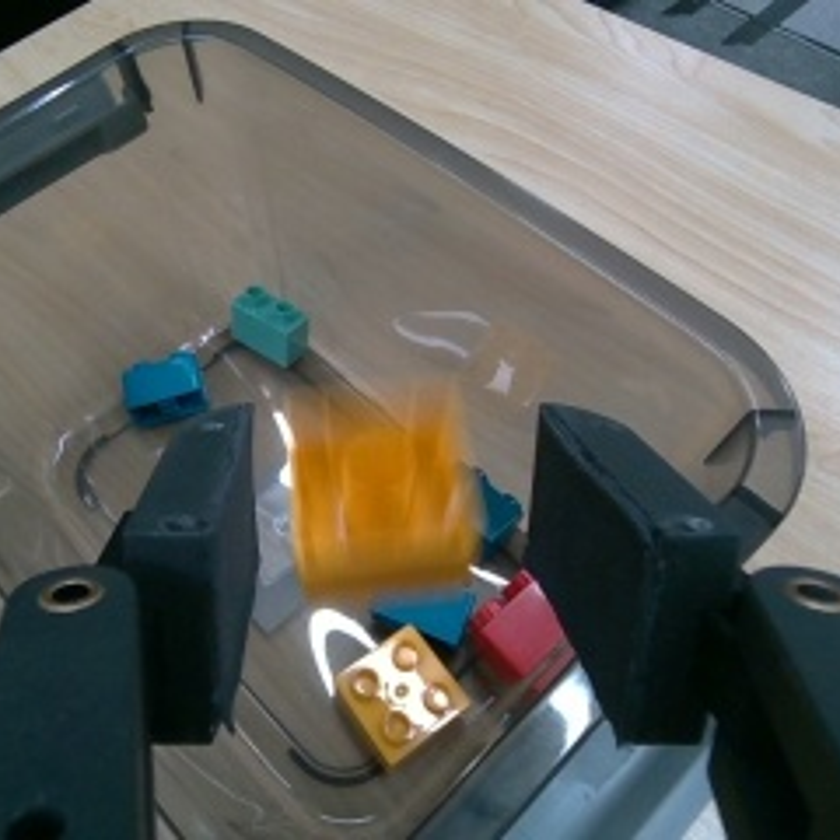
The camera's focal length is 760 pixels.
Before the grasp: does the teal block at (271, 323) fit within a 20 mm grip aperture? nope
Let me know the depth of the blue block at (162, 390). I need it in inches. Depth: 12.1 in.
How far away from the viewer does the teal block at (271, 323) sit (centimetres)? Its depth is about 31.7 cm.
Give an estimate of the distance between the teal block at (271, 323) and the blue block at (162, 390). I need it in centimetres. Straight line: 5.2 cm.
